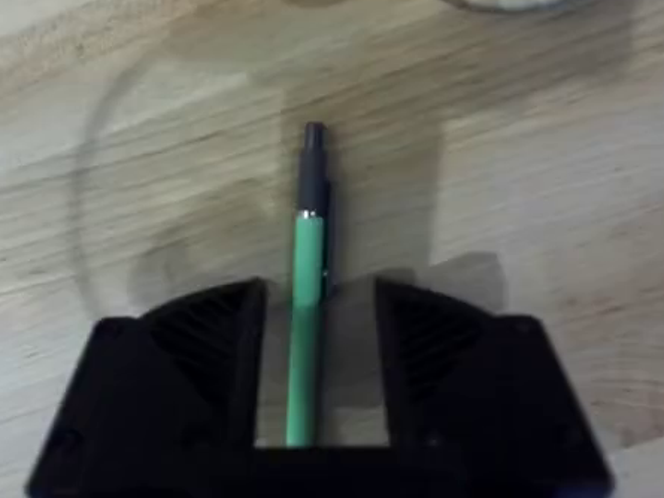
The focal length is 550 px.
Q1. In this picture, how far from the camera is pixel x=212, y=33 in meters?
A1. 0.194

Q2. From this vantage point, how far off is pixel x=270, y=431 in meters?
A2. 0.217

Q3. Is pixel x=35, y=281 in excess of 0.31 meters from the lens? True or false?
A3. false

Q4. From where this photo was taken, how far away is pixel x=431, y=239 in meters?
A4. 0.206

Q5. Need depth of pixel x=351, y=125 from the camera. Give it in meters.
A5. 0.199

